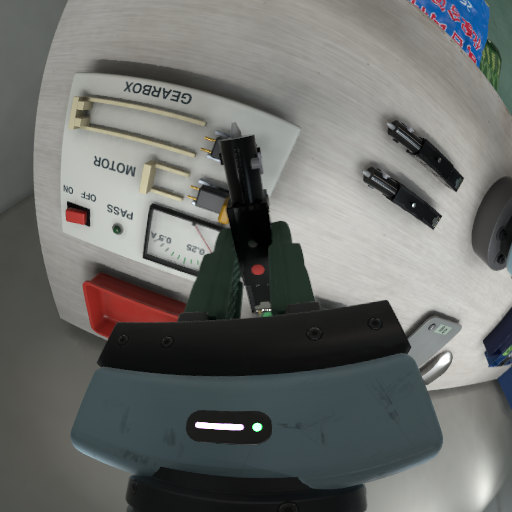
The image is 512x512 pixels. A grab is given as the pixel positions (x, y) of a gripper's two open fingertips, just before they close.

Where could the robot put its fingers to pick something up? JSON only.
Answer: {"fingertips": [[392, 212], [411, 180]]}

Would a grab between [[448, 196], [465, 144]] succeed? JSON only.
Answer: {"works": false, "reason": "off_balance"}

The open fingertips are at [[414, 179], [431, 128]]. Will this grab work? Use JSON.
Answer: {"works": true}

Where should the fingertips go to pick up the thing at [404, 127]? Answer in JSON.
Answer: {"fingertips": [[416, 170], [432, 138]]}

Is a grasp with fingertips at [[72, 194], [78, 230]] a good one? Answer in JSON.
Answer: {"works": true}

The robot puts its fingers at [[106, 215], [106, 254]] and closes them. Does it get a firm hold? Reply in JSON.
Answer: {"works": false, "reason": "misses"}

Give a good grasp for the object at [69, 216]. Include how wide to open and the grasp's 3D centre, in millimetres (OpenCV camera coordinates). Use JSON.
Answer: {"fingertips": [[78, 200], [78, 228]], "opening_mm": 38, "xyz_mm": [-207, -48, 213]}

